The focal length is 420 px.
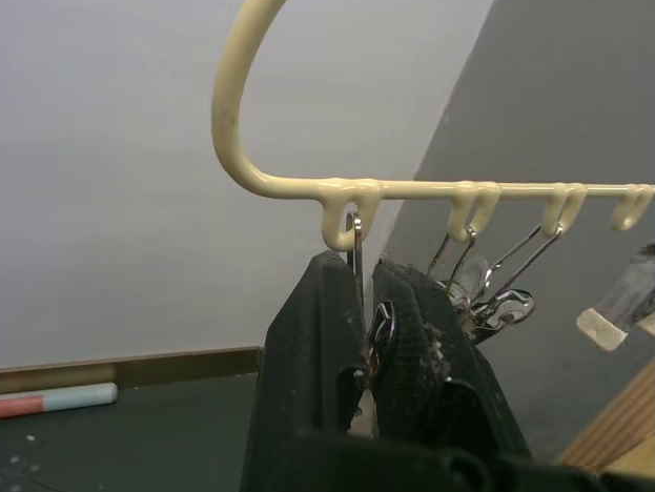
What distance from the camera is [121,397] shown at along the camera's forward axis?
37.16 inches

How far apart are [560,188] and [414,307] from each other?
10.8 centimetres

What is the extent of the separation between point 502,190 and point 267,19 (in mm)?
97

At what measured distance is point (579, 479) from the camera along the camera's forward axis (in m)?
0.055

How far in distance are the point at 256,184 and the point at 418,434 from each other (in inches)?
2.52

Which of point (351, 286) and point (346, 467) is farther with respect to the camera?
point (351, 286)

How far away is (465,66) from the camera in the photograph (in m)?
0.840

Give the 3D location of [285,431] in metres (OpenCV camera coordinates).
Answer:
(-0.006, 0.027, 0.060)

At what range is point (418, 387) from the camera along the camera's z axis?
0.066 metres

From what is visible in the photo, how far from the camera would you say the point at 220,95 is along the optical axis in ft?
0.275

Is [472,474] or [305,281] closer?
[472,474]

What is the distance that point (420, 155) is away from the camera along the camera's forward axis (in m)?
0.951

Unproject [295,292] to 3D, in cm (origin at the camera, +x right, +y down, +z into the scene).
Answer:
(-0.6, 0.9, 7.9)

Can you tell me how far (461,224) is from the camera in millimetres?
140

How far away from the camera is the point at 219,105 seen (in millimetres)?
85

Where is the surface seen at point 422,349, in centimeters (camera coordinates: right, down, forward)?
(1.6, 1.7, 6.9)

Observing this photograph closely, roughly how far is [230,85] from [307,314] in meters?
0.048

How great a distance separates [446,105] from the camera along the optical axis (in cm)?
89.6
